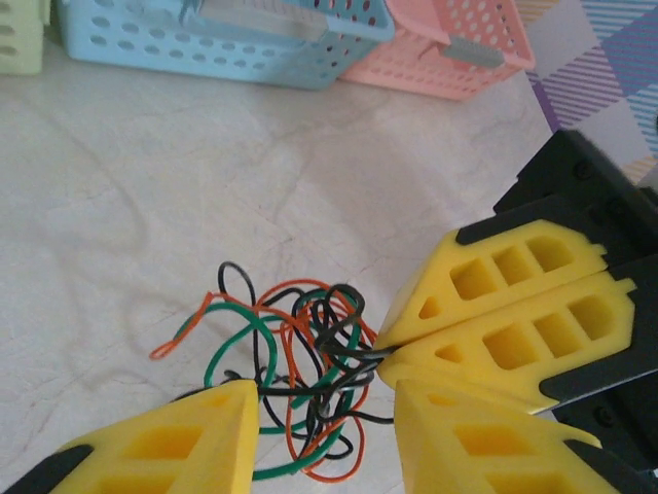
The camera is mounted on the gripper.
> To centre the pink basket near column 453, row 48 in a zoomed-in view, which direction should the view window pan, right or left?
right
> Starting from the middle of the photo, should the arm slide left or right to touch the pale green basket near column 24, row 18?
left
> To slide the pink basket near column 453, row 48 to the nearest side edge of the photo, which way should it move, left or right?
right
